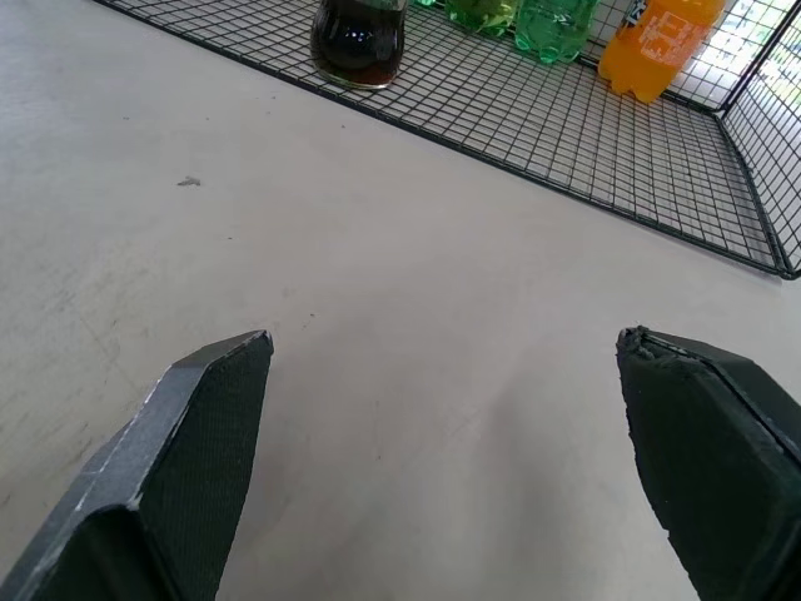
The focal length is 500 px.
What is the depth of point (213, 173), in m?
0.190
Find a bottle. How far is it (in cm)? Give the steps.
Position in the image: (357, 34)
Opposite edges: (310, 40), (403, 45)
Size in the image = sqrt((403 - 310)^2 + (45 - 40)^2) = 93 px
Physical size ≈ 5.1 cm
Distance from the camera = focal length * physical size / size in the image = 500 * 5.1 / 93 = 27.4 cm
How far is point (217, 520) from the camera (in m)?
0.072
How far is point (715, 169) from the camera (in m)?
0.361
